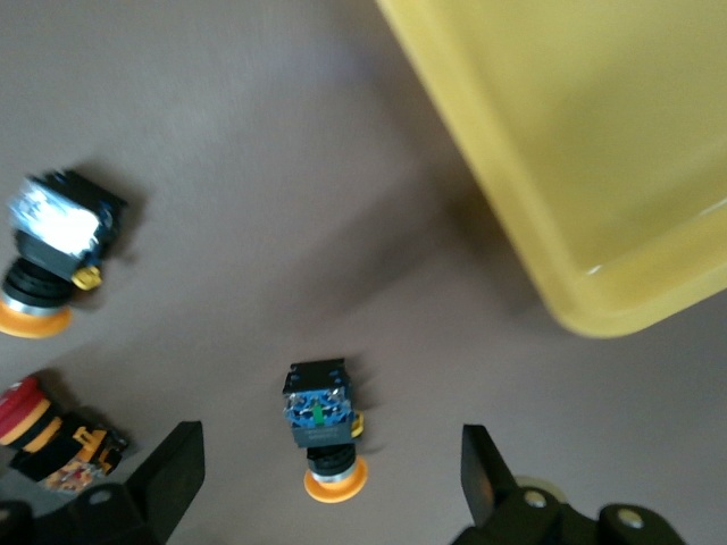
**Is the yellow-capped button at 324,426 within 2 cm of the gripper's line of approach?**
No

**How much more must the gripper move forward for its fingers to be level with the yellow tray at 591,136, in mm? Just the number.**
58

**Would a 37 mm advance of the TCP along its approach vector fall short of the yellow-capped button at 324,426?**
Yes

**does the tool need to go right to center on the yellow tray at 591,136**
Yes

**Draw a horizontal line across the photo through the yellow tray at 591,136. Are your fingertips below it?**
Yes

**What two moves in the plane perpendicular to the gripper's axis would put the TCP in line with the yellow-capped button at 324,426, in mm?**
left: 11 and down: 32

